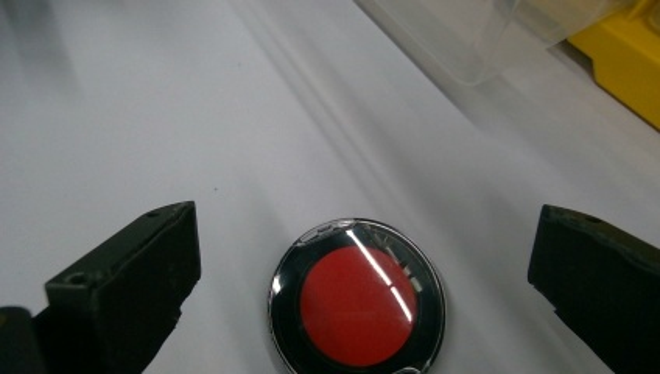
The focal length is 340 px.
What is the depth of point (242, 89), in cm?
17.1
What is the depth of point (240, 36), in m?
0.188
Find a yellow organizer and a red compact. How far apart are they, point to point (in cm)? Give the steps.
Yellow organizer: pixel (620, 42), depth ≈ 15.0 cm
Red compact: pixel (355, 303), depth ≈ 11.8 cm
Offset across the image ≈ 16.0 cm
Depth offset = 15.0 - 11.8 = 3.2 cm
Distance = sqrt(offset across the image^2 + depth offset^2) = sqrt(16.0^2 + 3.2^2) = 16.3 cm
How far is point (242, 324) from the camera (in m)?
0.123
